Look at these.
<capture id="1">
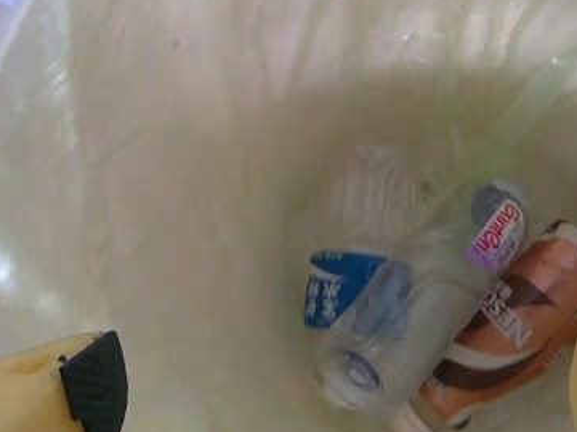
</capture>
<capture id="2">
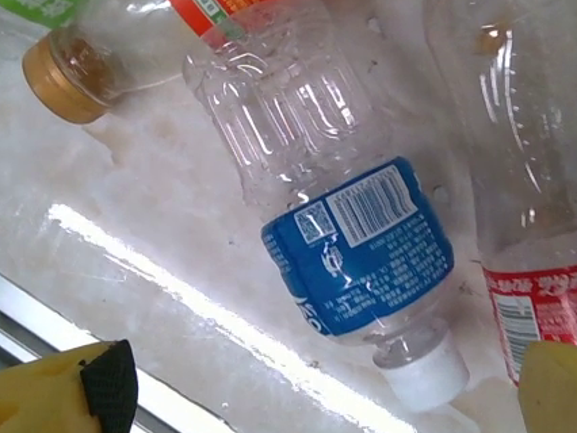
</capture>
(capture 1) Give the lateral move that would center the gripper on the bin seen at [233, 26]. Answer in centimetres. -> left: 4.7cm
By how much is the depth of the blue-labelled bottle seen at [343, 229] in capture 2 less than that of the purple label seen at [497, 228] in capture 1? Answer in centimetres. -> 21.4cm
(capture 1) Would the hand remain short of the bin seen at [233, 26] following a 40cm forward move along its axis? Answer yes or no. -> no
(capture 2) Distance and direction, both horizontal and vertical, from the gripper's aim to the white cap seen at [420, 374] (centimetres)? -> right: 3.4cm, then down: 7.8cm
